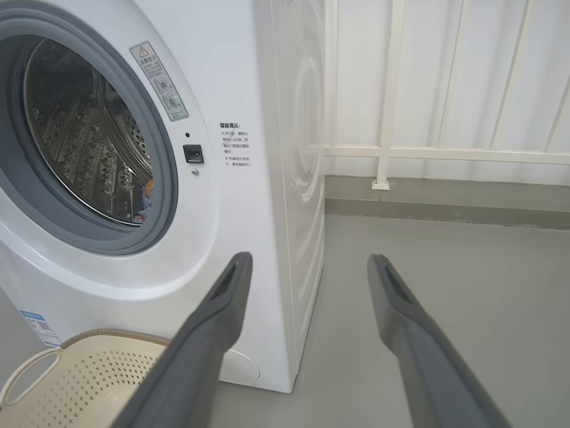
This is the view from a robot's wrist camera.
From the surface at (253,312) to the surface at (284,195) it is 17.7 cm.
The 3D distance between the surface at (337,66) and the surface at (179,163) comes to 83.1 cm.
Between the surface at (179,163) and the surface at (160,40), the greater distance from the camera belongs to the surface at (179,163).
The surface at (535,384) lies at a distance from the surface at (160,40) of about 77.7 cm.
In this photo, of the surface at (535,384) and the surface at (337,66), the more distant one is the surface at (337,66).
From where the picture was taken, the surface at (253,312) is about 42.1 cm away.
